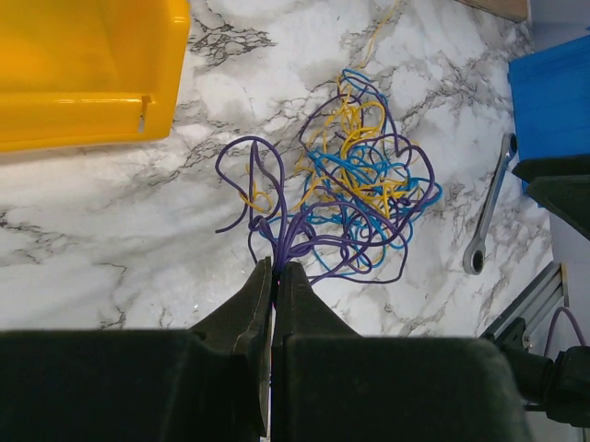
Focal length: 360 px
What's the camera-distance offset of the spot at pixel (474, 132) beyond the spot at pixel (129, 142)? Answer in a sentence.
Depth-wise, the spot at pixel (474, 132) exceeds the spot at pixel (129, 142) by 286 millimeters.
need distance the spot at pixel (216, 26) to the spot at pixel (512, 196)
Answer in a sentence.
The direct distance between the spot at pixel (216, 26) and the spot at pixel (512, 196) works out to 500 millimeters.
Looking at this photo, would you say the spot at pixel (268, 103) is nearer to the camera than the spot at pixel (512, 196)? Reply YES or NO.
YES
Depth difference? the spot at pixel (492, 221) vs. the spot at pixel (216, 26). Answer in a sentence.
Compared with the spot at pixel (216, 26), the spot at pixel (492, 221) is farther from the lens by 267 millimeters.
